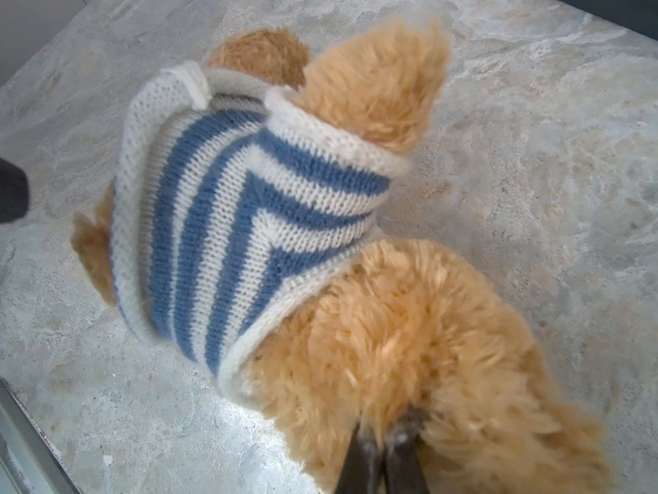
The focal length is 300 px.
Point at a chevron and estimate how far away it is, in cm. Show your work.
Location: (221, 219)
Opposite edges: (118, 155), (324, 283)
Apparent size = sqrt((324 - 118)^2 + (283 - 155)^2) = 243 px
Physical size: about 7.9 cm
Distance = focal length * physical size / apparent size = 300 * 7.9 / 243 = 9.8 cm
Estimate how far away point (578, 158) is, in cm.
23.3
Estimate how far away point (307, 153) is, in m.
0.086
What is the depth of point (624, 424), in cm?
17.7
